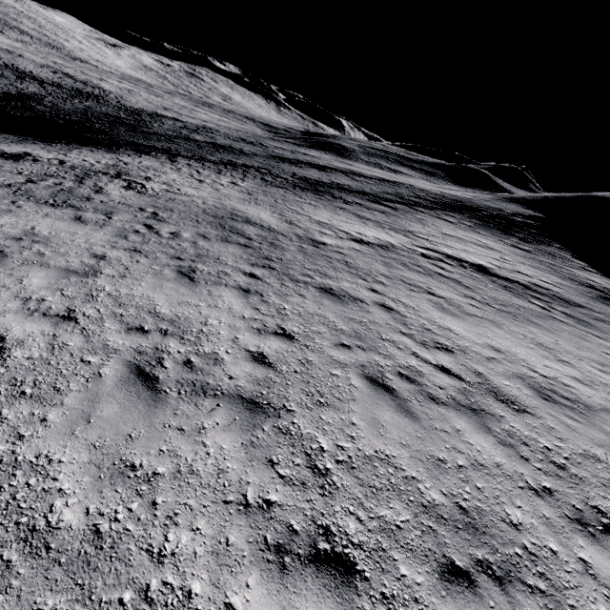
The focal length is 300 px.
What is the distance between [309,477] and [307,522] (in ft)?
1.77

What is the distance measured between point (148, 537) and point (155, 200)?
1649 centimetres

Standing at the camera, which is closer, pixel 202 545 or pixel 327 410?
pixel 202 545

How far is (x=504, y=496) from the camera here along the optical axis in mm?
4207

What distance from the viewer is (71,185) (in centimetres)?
1582

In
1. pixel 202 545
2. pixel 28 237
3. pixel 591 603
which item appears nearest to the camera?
pixel 202 545

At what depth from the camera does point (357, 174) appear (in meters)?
46.9

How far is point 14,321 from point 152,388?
117 inches

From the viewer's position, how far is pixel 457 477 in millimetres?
4316

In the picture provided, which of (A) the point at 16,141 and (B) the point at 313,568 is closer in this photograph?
(B) the point at 313,568

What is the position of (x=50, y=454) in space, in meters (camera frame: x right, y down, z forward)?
(-2.86, 1.67, 3.42)

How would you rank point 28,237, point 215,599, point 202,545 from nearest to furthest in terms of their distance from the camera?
point 215,599 < point 202,545 < point 28,237

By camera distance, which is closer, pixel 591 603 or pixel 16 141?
pixel 591 603

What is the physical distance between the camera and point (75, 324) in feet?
18.1

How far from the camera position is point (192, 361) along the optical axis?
17.3 feet

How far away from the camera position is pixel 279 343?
20.8 ft

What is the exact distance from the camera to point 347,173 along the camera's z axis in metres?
45.8

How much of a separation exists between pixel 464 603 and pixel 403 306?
7464mm

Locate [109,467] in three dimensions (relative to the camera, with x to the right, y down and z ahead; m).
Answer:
(-2.20, 1.82, 3.42)

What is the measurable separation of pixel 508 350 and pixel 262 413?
24.5ft

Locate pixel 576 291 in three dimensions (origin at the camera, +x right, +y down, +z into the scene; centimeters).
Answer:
(1606, -82, 1806)

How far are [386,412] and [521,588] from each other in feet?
8.06

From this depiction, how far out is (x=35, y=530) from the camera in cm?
279
